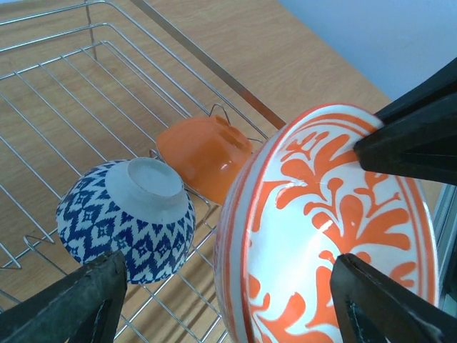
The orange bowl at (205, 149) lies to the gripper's left.
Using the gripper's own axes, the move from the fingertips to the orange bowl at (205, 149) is 0.023 m to the left, 0.028 m down and 0.177 m forward.
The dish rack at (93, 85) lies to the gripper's left.
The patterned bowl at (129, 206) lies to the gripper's left.
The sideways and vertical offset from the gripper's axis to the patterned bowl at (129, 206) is 0.070 m to the left and 0.038 m down.
